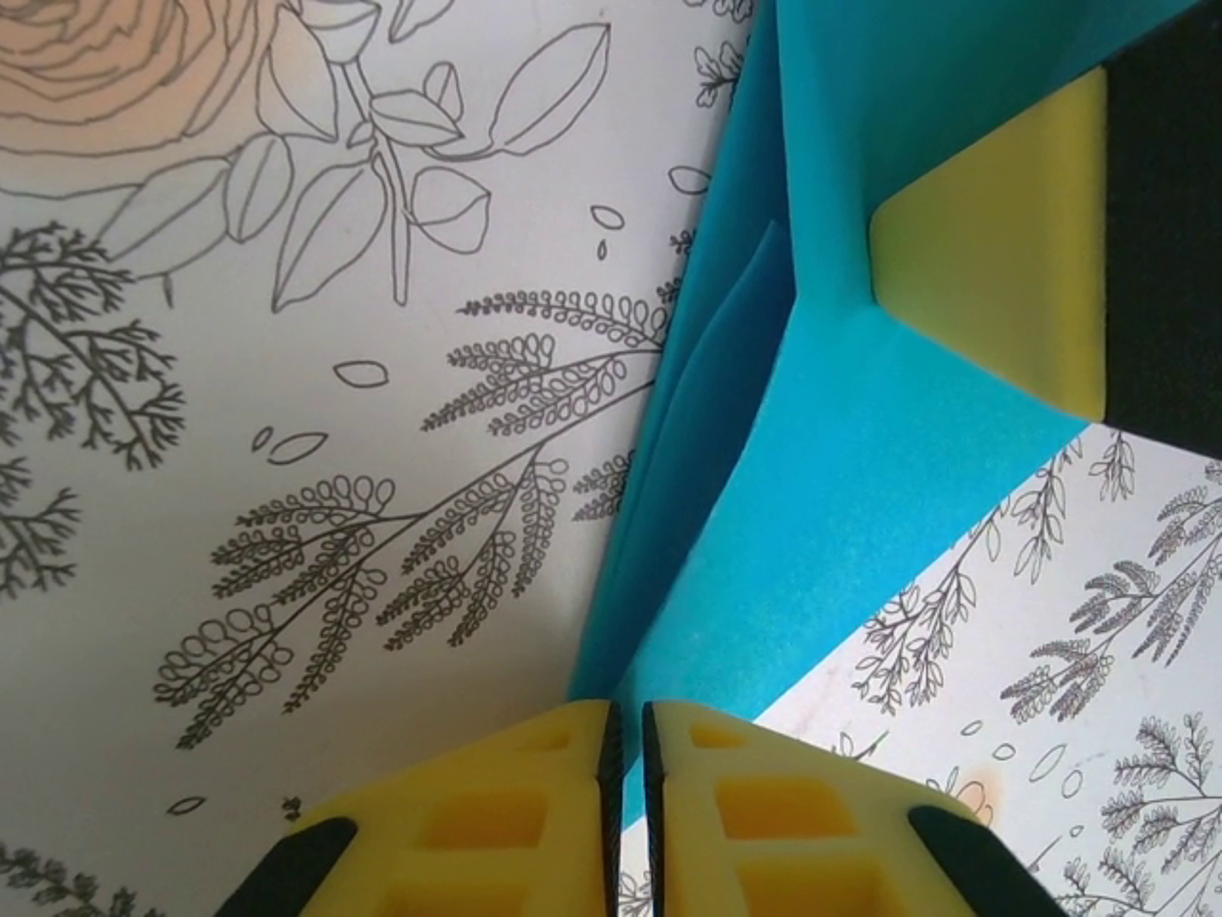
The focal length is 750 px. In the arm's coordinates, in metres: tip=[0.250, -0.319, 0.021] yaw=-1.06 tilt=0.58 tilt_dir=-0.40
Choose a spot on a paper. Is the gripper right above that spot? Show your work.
Paper: at (841, 459)
Where the gripper would land: (608, 711)
Offset right in the picture ≈ 0.039 m
Offset up in the picture ≈ 0.032 m
Picture right, in the arm's axes = (cos(yaw), sin(yaw)) = (cos(-1.06), sin(-1.06)) = (0.489, -0.872)
Picture up, in the arm's axes = (-sin(yaw), cos(yaw)) = (0.872, 0.489)
Move = offset right × picture right + offset up × picture up = 0.039 × (0.489, -0.872) + 0.032 × (0.872, 0.489) = (0.047, -0.018) m
New position = tip + move = (0.250, -0.319) + (0.047, -0.018) = (0.297, -0.337) m
Length of the move = √(0.047² + (-0.018)²) = 0.050 m
Lined up (within 0.02 m)? 0.050 ≥ 0.02, so no
